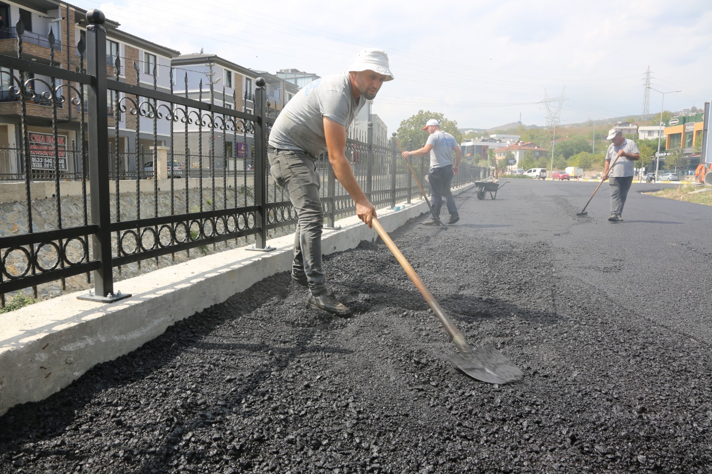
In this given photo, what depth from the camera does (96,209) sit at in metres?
2.70

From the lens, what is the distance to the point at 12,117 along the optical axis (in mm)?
19505

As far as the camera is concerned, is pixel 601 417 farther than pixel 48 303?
No

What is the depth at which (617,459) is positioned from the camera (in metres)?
1.85

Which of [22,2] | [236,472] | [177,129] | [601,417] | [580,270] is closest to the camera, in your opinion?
[236,472]

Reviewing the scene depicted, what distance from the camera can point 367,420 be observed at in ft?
6.87

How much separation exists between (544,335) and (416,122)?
54570mm

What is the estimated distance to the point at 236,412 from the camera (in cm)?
213

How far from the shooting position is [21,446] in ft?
6.07

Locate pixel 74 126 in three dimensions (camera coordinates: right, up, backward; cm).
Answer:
(-199, 78, -353)

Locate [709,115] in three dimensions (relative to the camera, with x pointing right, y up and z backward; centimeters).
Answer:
(1794, 615, -2515)

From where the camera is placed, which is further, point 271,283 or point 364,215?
point 271,283

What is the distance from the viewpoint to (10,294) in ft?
28.6

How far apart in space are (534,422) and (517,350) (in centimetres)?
82

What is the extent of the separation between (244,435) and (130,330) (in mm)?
1068

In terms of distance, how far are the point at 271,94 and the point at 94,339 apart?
161ft

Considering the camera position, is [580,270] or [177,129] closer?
[580,270]

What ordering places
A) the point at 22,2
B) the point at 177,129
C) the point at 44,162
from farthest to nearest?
the point at 177,129
the point at 22,2
the point at 44,162

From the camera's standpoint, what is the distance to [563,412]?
2170mm

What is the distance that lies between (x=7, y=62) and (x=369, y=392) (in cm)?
224

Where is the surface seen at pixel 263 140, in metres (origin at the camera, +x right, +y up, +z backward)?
(-0.83, 0.86, -4.43)

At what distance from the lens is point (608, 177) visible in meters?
9.73

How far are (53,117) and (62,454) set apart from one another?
1748 millimetres
